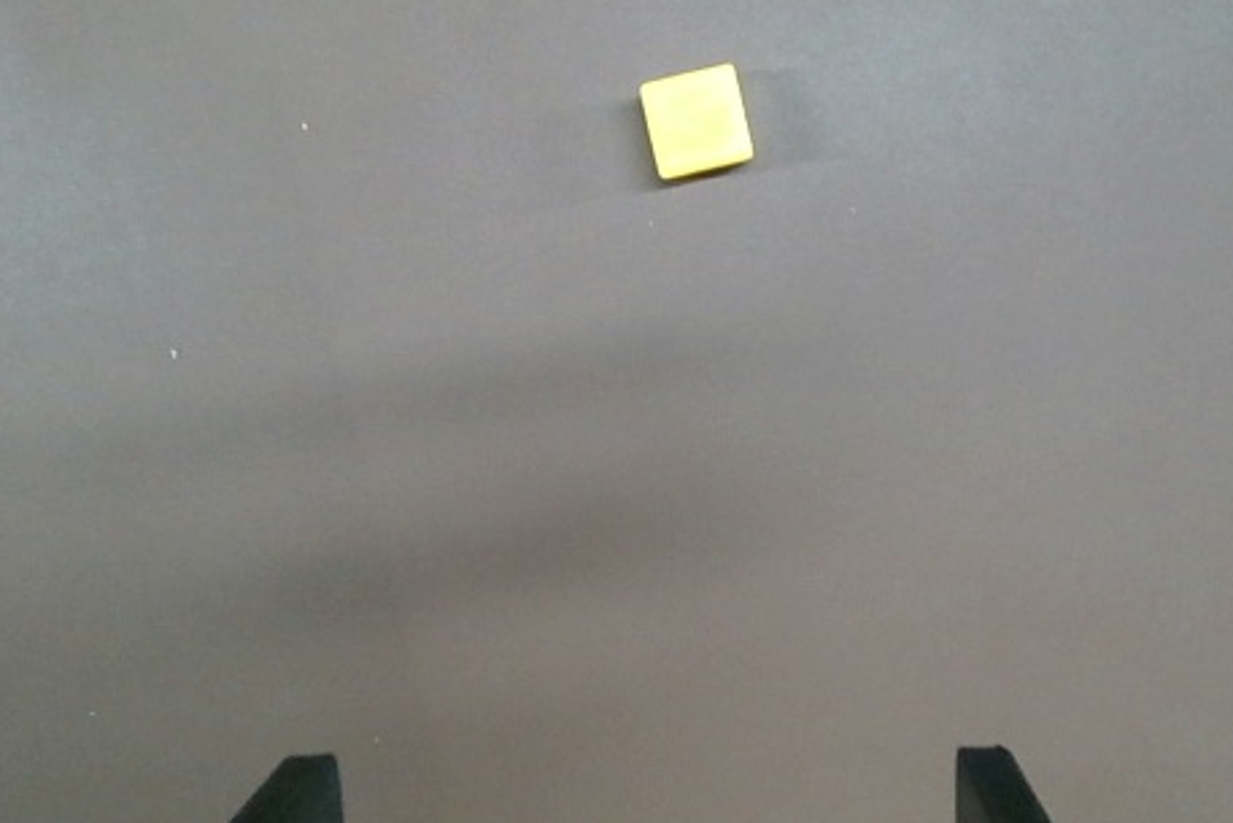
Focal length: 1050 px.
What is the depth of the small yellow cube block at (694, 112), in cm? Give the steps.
Physical span ≈ 5.0 cm
Endpoints: (685, 75), (709, 172)
Span in the image = sqrt((709 - 685)^2 + (172 - 75)^2) = 100 px
Depth = focal length * physical span / span in the image = 1050 * 5.0 / 100 = 52.5 cm
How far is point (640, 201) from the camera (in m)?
0.587
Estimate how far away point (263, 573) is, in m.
0.627
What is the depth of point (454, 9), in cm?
56.9
